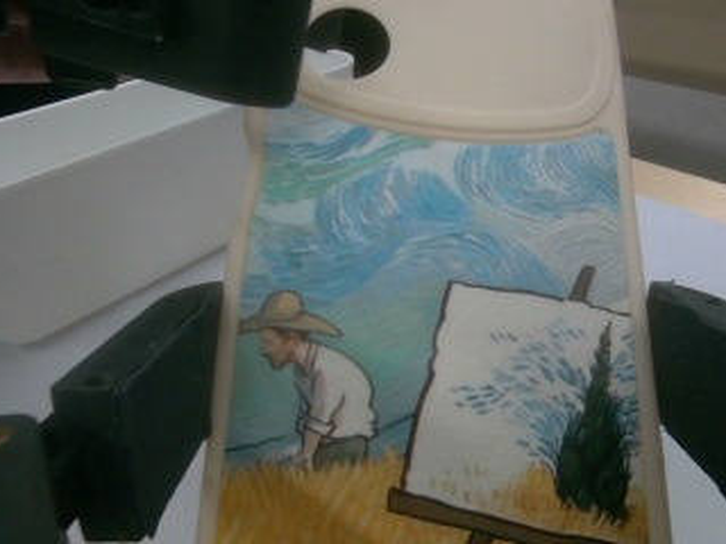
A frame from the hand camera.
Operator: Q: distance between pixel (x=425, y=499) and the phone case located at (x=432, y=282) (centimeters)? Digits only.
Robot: 3.2
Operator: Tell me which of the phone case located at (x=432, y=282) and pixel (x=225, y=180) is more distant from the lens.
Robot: pixel (x=225, y=180)
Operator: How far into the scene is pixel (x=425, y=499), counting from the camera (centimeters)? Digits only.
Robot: 7.1
